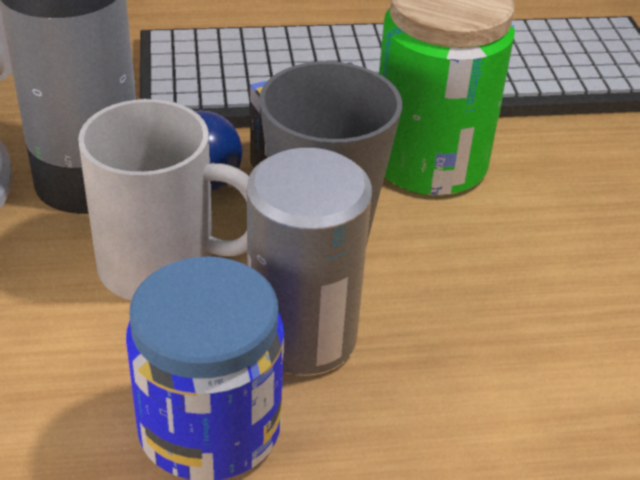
the jar at (x=445, y=89) depth from viewpoint ... 65 cm
the surface at (x=12, y=251) depth from viewpoint ... 66 cm
the mug at (x=151, y=202) depth from viewpoint ... 58 cm
the surface at (x=52, y=234) depth from viewpoint ... 67 cm
